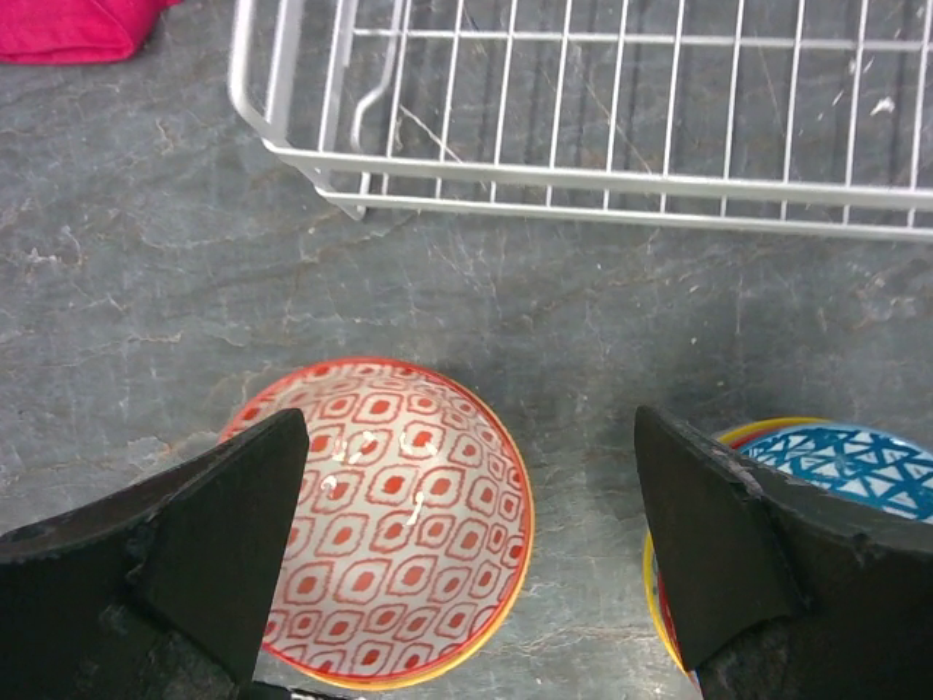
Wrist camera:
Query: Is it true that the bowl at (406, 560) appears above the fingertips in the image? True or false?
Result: False
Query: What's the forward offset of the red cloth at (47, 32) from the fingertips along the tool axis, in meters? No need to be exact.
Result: 0.28
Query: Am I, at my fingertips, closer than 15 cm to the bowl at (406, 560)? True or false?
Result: True
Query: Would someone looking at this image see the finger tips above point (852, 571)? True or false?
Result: True
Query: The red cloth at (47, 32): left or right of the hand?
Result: left
